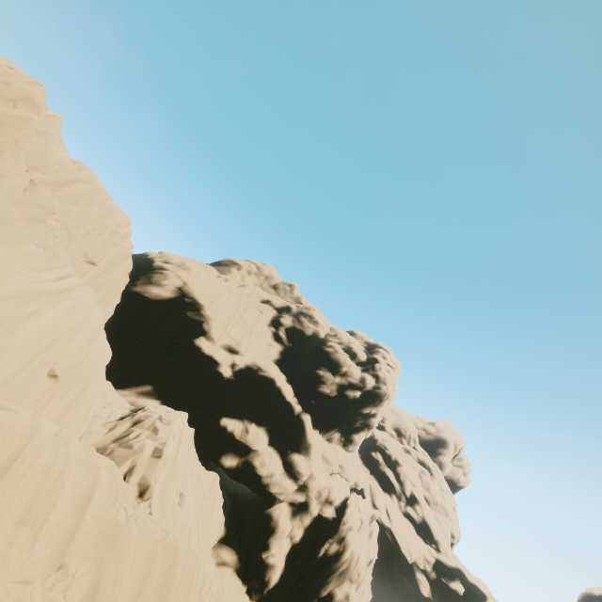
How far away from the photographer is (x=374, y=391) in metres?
38.9

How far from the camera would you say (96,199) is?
82.6 ft

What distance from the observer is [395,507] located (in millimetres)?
47438

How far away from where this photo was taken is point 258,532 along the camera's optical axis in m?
25.5

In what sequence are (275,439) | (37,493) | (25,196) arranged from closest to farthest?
(37,493)
(25,196)
(275,439)

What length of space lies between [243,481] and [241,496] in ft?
9.49

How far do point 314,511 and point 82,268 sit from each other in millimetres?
29070

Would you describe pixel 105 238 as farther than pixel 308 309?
No

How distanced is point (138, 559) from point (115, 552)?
542 millimetres

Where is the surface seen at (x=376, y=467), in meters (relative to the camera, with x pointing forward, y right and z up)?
(53.06, 13.35, -29.27)

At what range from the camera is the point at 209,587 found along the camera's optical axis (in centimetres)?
1234

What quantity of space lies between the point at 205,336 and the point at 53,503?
26606 mm

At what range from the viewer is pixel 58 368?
36.8 feet

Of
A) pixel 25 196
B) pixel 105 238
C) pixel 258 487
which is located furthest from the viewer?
pixel 258 487

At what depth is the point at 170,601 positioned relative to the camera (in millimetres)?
6469

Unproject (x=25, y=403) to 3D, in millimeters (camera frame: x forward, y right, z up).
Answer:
(10266, -9383, -3513)

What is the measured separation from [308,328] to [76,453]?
37088 mm

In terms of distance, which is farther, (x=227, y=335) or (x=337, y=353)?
(x=337, y=353)

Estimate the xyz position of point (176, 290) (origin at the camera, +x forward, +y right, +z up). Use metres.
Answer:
(31.73, -13.14, 1.14)

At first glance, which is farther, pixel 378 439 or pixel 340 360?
pixel 378 439

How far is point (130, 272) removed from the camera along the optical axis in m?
31.4

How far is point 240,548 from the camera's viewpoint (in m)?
24.6

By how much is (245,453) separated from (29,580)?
2679cm
